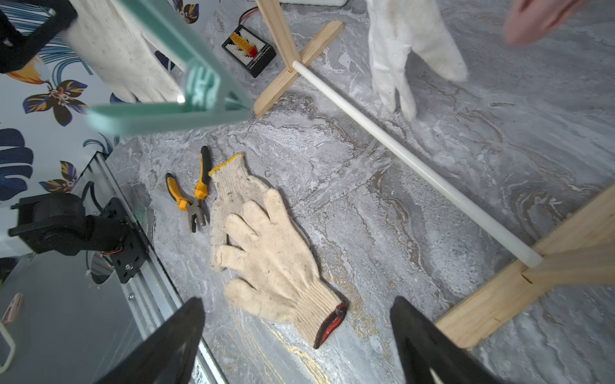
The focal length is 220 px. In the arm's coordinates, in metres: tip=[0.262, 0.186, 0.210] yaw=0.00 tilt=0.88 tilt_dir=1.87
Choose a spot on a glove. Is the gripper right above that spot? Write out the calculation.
Glove: pixel (280, 291)
Where the gripper would land: (352, 288)
Gap right in the picture ≈ -0.097 m
Gap up in the picture ≈ -0.005 m
Picture right, in the arm's axes = (cos(yaw), sin(yaw)) = (cos(0.00), sin(0.00)) = (1.000, 0.000)
Picture up, in the arm's axes = (-sin(yaw), cos(yaw)) = (0.000, 1.000)
Move = gap right * picture right + gap up * picture up = -0.097 * (1.000, 0.000) + (-0.005) * (0.000, 1.000) = (-0.097, -0.005) m
Target = tip + move = (0.262, 0.186) + (-0.097, -0.005) = (0.165, 0.181) m
Distance to move = sqrt((-0.097)^2 + (-0.005)^2) = 0.097 m
Lined up (within 0.02 m)? 0.097 >= 0.02, so no
